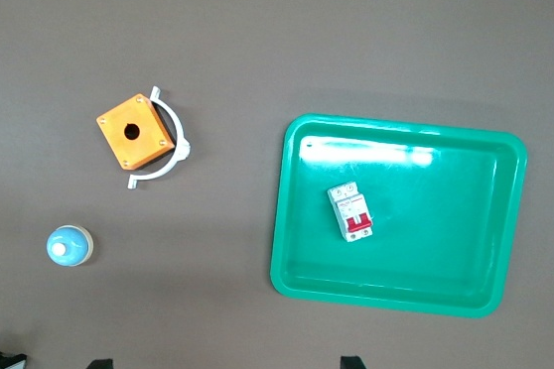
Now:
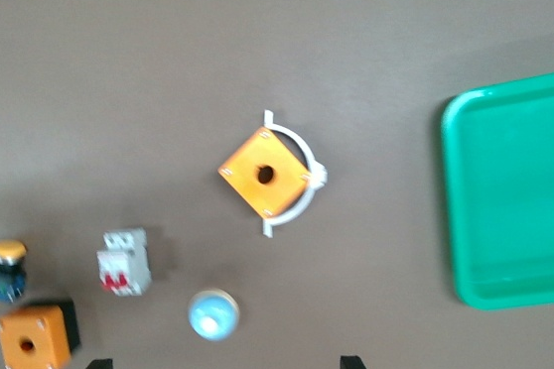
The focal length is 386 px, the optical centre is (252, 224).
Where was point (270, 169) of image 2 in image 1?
[136, 127]
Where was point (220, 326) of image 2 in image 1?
[70, 254]
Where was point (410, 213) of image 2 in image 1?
[251, 203]
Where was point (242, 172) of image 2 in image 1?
[114, 123]
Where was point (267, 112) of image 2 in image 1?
[155, 88]
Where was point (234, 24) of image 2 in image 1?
[149, 12]
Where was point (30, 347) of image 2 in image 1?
out of view
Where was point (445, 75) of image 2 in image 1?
[300, 100]
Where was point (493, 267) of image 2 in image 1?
[307, 265]
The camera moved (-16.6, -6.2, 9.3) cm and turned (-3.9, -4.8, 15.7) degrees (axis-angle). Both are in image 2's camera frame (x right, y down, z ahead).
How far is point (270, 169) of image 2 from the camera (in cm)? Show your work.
Match in image 1: (136, 127)
Lens distortion: small
Without the rotation = (136, 127) rotated by (3.9, 4.8, -15.7) degrees = (143, 132)
Shift in x = 143 - 270 = -127 px
Pixels from centre = 143 - 252 = -109 px
Depth = (focal length * move right - pixels from centre * move ahead) / shift = (386 * (-16.6) - (-109) * 9.3) / (-127) = (-6407.6 - (-1013.7)) / (-127) = -5393.9 / (-127) = 42.5 cm
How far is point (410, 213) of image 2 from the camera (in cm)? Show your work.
Match in image 1: (251, 203)
Lens distortion: small
Without the rotation = (251, 203) rotated by (3.9, 4.8, -15.7) degrees = (274, 173)
Shift in x = 274 - 410 = -136 px
Pixels from centre = 274 - 252 = 22 px
Depth = (focal length * move right - pixels from centre * move ahead) / shift = (386 * (-16.6) - 22 * 9.3) / (-136) = (-6407.6 - 204.6) / (-136) = -6612.2 / (-136) = 48.6 cm
